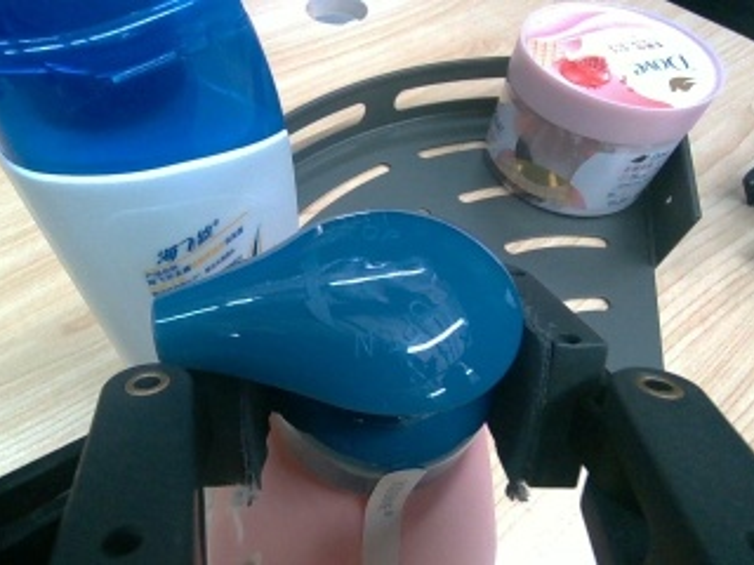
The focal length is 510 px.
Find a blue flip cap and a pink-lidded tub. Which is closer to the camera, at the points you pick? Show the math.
Blue flip cap: at (114, 85), depth ≈ 7.4 cm
Pink-lidded tub: at (613, 78), depth ≈ 23.4 cm
Comparison: 7.4 < 23.4
Closer: blue flip cap
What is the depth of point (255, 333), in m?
0.072
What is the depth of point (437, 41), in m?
0.383
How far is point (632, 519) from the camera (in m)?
0.065
